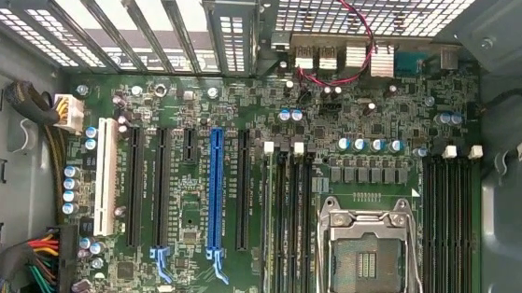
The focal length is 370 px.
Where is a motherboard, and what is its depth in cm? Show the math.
Location: (279, 195)
Endpoints: (81, 240), (478, 228)
Apparent span = √((478 − 81)² + (240 − 228)²) = 397 px
Actual span ≈ 30.6 cm
Distance from the camera = focal length × actual span ÷ apparent span = 370 × 30.6 ÷ 397 = 28.5 cm
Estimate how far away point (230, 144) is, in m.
0.287
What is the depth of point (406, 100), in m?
0.293
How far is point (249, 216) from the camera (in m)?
0.284
